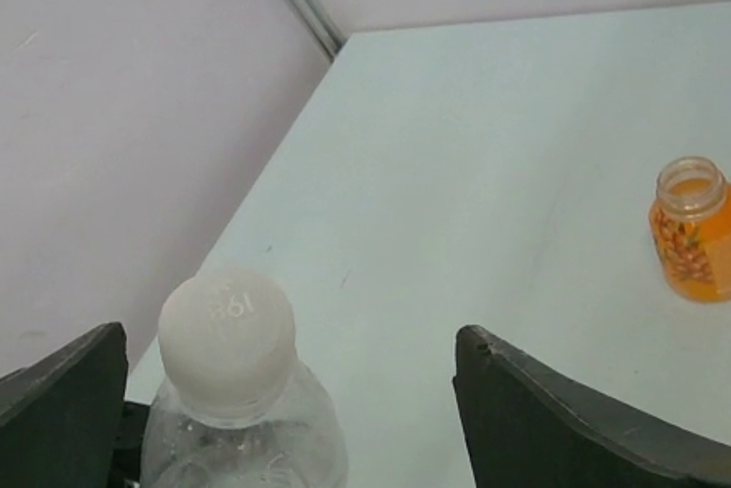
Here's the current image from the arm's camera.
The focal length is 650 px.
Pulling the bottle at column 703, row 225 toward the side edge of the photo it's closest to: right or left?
Right.

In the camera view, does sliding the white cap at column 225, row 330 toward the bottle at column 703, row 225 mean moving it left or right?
Right.

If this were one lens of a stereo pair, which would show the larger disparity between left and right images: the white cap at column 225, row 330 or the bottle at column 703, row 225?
The white cap.

